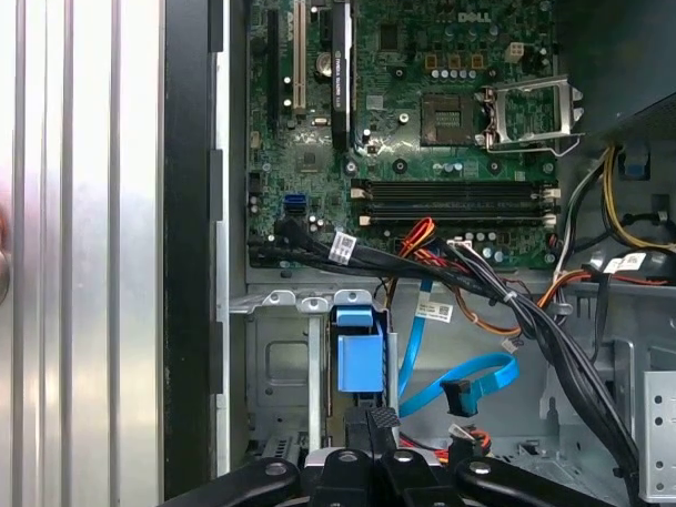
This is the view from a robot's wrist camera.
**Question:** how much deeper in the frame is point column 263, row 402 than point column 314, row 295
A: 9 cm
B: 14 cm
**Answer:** B: 14 cm

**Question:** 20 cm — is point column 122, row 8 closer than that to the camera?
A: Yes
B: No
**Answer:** B: No

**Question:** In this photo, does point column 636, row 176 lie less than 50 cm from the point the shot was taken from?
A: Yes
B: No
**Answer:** A: Yes

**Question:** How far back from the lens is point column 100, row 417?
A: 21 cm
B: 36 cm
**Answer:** B: 36 cm

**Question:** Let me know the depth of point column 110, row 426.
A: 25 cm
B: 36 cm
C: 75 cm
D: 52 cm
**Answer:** B: 36 cm

